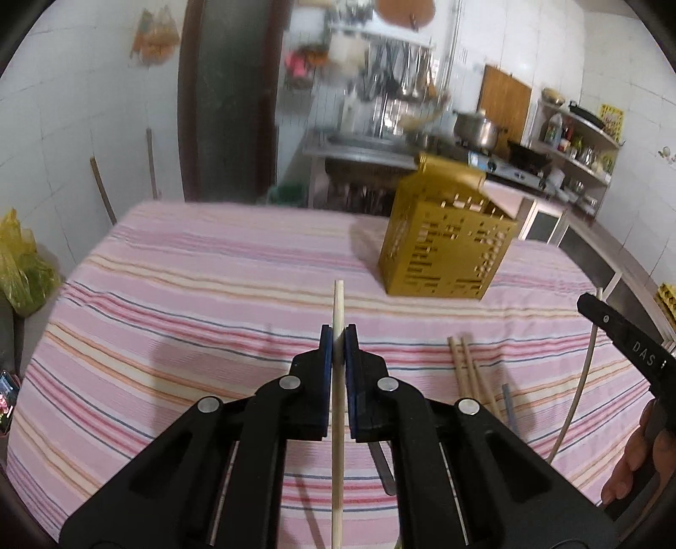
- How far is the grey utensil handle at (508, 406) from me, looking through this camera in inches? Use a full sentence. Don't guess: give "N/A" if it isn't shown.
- From the look of it, the grey utensil handle at (508, 406) is 8.1 in from the camera.
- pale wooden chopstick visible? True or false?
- True
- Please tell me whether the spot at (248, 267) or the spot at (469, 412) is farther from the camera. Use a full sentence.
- Checking the spot at (248, 267) against the spot at (469, 412), the farther from the camera turns out to be the spot at (248, 267).
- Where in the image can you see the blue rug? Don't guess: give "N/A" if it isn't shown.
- N/A
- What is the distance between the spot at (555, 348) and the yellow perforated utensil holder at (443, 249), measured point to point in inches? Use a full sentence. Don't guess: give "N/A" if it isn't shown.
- The spot at (555, 348) and the yellow perforated utensil holder at (443, 249) sit about 9.4 in from each other.
